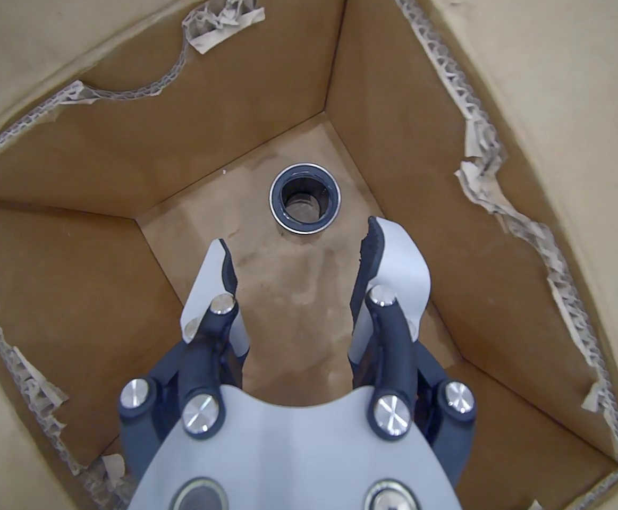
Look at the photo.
From the lens, the spot at pixel (x=318, y=277) is about 24.9 cm away.
Out of the spot at pixel (x=460, y=405) and the spot at pixel (x=125, y=119), the one further from the camera is the spot at pixel (x=125, y=119).
The actual distance between the spot at pixel (x=318, y=277) and the spot at pixel (x=460, y=405) is close to 18.5 cm.
The camera is separated from the spot at pixel (x=492, y=151) by 10.1 cm.
The segment joining the spot at pixel (x=245, y=39) and the spot at pixel (x=492, y=151) has a length of 12.6 cm.
The depth of the spot at pixel (x=245, y=39) is 11.3 cm.
The actual distance between the spot at pixel (x=446, y=166) and the spot at pixel (x=338, y=44) is close to 10.9 cm.
Of the spot at pixel (x=338, y=44) and the spot at pixel (x=446, y=166), the shallower in depth is the spot at pixel (x=446, y=166).
